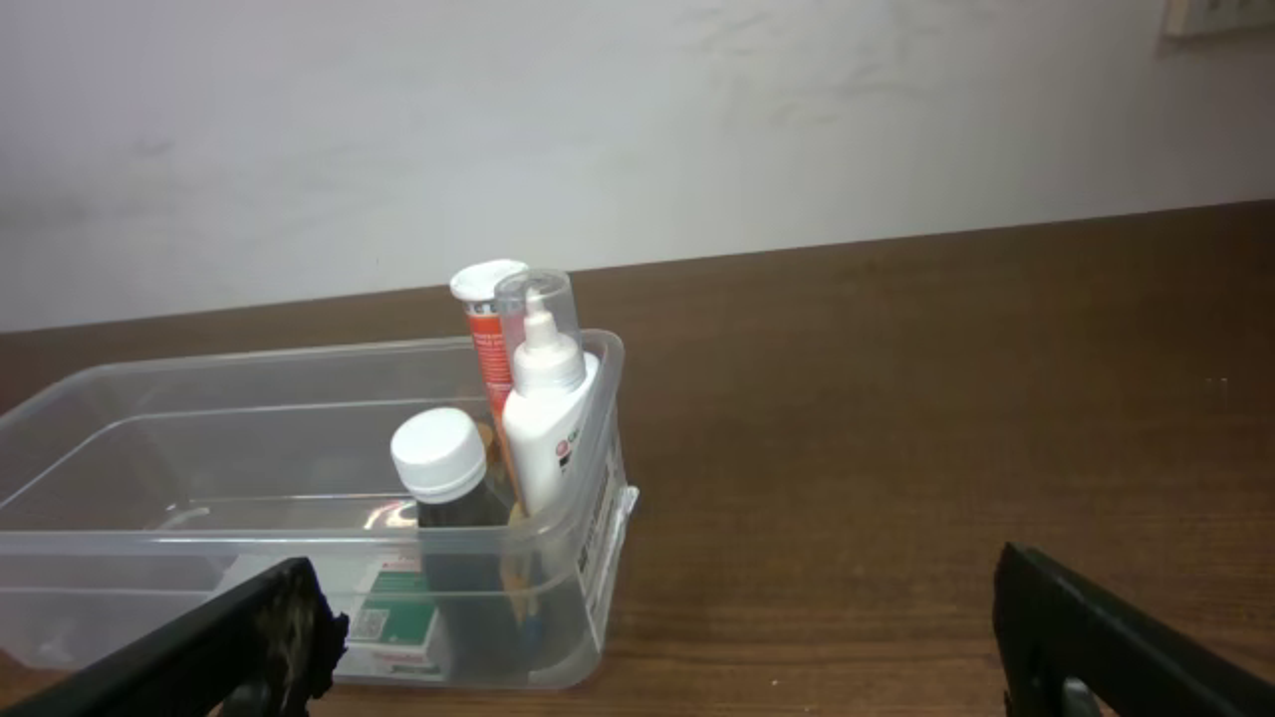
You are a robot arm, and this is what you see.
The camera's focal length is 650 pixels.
The true width of the white cap at (435, 445) is 2.9 cm.
The 3D distance between the container at (196, 469) and the white cap at (435, 445) comes to 25.7 cm.
Given the container at (196, 469) and the white cap at (435, 445), the farther one from the lens is the container.
